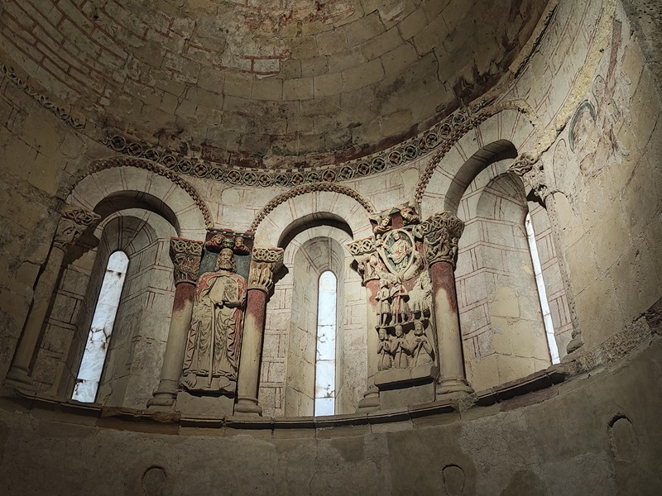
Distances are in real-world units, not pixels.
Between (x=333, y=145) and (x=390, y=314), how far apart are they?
333 centimetres

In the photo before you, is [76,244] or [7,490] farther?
[76,244]

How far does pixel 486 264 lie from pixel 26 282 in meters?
5.67

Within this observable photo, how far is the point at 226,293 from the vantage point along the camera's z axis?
798 centimetres

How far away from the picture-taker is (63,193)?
7.69 metres

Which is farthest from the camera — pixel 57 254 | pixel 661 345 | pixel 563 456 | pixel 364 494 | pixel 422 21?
pixel 422 21

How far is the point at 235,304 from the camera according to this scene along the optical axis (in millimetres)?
7918

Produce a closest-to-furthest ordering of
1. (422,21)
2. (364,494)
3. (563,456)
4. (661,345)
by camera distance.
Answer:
1. (661,345)
2. (563,456)
3. (364,494)
4. (422,21)

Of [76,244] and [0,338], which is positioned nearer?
[0,338]

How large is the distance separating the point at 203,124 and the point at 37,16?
8.93ft

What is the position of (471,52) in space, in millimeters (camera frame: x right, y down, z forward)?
(2070, -2889, 8523)

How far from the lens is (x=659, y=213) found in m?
4.51

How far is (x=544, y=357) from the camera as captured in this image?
22.6 ft

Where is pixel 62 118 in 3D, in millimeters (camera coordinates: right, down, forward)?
(-3767, -1817, 8102)

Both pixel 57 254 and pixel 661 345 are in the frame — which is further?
pixel 57 254

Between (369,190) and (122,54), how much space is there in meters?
4.41

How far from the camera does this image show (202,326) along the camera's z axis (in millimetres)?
7656

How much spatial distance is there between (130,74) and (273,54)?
7.86 feet

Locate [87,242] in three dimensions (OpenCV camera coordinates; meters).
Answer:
(-3.44, -0.08, 8.15)

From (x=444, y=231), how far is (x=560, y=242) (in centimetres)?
174

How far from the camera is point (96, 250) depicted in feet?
26.8

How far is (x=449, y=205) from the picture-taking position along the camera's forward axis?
802 centimetres

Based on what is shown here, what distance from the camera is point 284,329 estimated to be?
820 centimetres
